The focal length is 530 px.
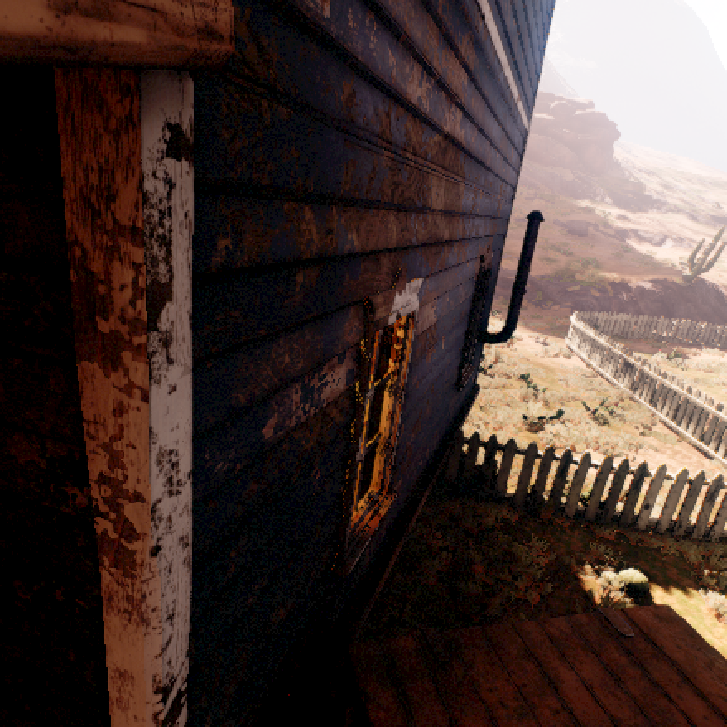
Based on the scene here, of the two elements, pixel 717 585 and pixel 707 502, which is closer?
pixel 717 585

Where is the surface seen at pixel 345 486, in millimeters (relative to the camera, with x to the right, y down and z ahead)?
(-102, 686, 2882)

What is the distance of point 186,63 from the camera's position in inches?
37.2

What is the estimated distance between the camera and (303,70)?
1.63 metres

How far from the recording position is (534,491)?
7.29m

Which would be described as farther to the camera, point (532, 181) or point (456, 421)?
point (532, 181)

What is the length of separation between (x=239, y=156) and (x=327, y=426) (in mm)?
1331

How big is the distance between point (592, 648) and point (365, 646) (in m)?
1.23

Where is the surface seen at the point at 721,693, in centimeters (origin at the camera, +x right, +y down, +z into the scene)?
(179, 165, 251)

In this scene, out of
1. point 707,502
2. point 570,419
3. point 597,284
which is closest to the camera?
point 707,502

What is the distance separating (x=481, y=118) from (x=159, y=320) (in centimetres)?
392

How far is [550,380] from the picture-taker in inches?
551

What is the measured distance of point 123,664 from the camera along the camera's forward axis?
4.70 feet

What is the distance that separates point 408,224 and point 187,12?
219 centimetres

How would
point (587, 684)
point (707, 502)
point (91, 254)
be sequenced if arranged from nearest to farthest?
1. point (91, 254)
2. point (587, 684)
3. point (707, 502)

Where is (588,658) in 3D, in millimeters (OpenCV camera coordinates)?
(1176, 1546, 2640)

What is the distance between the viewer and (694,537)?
23.6 feet

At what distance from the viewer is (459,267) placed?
5014 mm

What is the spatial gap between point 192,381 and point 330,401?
3.39ft

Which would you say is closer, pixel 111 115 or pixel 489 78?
pixel 111 115

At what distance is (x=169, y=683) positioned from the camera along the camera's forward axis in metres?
1.49

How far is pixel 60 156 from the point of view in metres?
1.11

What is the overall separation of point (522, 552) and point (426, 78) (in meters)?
5.43
